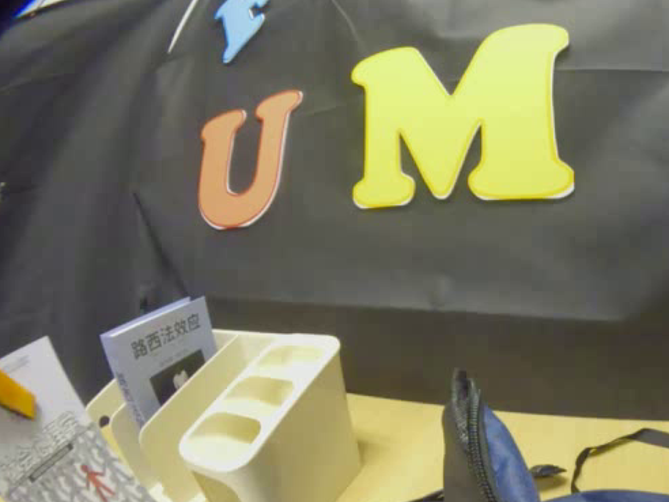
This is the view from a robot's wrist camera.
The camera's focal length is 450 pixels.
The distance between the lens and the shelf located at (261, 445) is 0.374 m.
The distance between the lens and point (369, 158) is 0.726 m.
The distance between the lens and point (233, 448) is 0.427 m.
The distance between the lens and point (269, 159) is 0.878 m.
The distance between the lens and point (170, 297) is 1.110 m.
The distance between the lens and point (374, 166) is 0.719 m.
